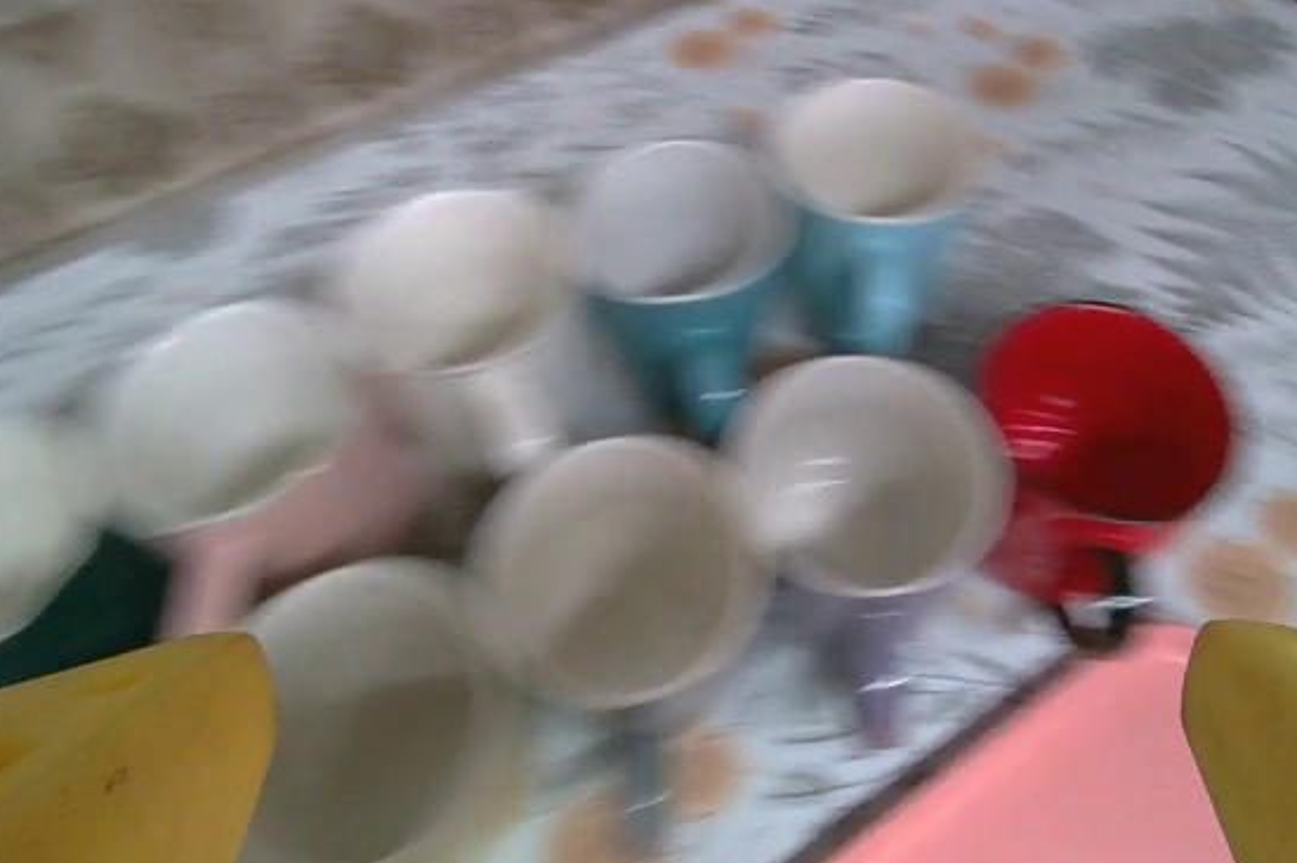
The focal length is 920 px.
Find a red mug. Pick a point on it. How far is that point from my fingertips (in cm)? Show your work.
Where the fingertips would meet: pixel (726, 670), depth: about 9.4 cm
Red mug: pixel (1116, 425), depth: about 35.8 cm
Ahead = object depth - fingertip depth = 35.8 - 9.4 = 26.4 cm
Right of the fingertips: about 15.8 cm
Down from the fingertips: about 0.2 cm
Total distance = sqrt(ahead^2 + right^2 + down^2) = sqrt(26.4^2 + 15.8^2 + 0.2^2) = 30.8 cm
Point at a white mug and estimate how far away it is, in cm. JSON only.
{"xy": [399, 767], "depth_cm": 25.2}
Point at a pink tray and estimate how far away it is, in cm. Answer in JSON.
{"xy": [1081, 802], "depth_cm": 31.2}
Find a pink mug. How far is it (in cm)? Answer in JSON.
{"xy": [258, 460], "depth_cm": 32.4}
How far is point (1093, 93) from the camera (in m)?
0.532
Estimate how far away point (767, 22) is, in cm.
58.2
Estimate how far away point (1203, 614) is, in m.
0.352
